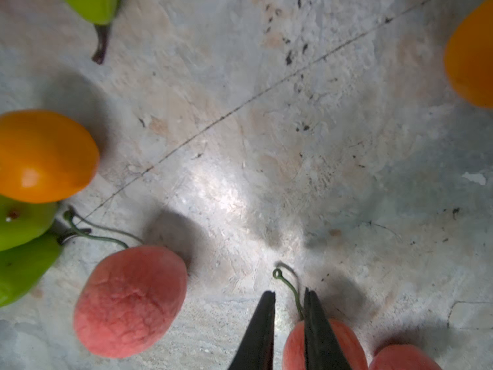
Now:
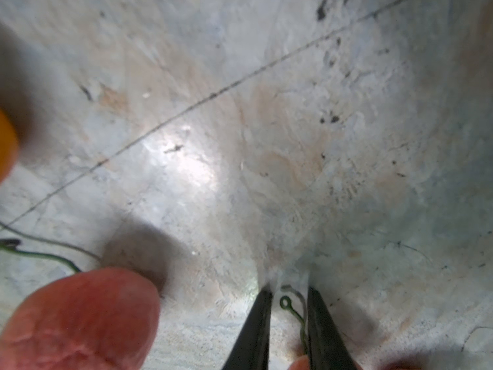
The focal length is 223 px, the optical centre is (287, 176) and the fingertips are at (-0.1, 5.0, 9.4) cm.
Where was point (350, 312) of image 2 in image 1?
[340, 287]
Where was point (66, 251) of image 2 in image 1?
[122, 236]
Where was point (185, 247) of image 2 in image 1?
[205, 231]
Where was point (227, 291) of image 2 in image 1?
[237, 268]
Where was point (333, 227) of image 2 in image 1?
[315, 210]
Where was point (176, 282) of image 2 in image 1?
[199, 261]
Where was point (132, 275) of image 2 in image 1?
[168, 250]
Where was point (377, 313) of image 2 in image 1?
[363, 287]
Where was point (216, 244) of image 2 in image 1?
[228, 228]
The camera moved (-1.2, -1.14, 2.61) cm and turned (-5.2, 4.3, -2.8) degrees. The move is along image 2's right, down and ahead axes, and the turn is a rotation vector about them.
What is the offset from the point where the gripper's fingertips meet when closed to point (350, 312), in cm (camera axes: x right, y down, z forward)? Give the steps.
In image 1: (340, 287)
Lens distortion: small
Corrected for the turn = (340, 287) rotated by (5.2, -4.3, 2.8) degrees = (316, 263)
Shift in y = 263 - 312 = -49 px
Pixels from centre = 263 - 176 = 87 px
Depth = (focal length · move down - pixels from centre · move ahead) / shift = (223 · (-1.14) - 87 · 2.61) / (-49) = (-254.22 - 227.07) / (-49) = -481.29 / (-49) = 9.8 cm
Right of the camera ≈ 2.8 cm
Down from the camera ≈ 5.6 cm
From the fingertips = (right, down, depth) - fingertips = (2.8, 5.6, 9.8) - (-0.1, 5.0, 9.4) = (2.9, 0.6, 0.4) cm
Between the fingers? maybe
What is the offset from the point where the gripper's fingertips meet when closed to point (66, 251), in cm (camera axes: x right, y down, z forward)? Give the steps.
In image 1: (122, 236)
Lens distortion: small
Corrected for the turn = (122, 236) rotated by (5.2, -4.3, 2.8) degrees = (96, 209)
Shift in y = 209 - 251 = -42 px
Pixels from centre = 209 - 176 = 33 px
Depth = (focal length · move down - pixels from centre · move ahead) / shift = (223 · (-1.14) - 33 · 2.61) / (-42) = (-254.22 - 86.13) / (-42) = -340.35 / (-42) = 8.1 cm
Right of the camera ≈ -8.1 cm
Down from the camera ≈ 2.5 cm
From the fingertips = (right, down, depth) - fingertips = (-8.1, 2.5, 8.1) - (-0.1, 5.0, 9.4) = (-8.0, -2.5, -1.3) cm
Between the fingers? no
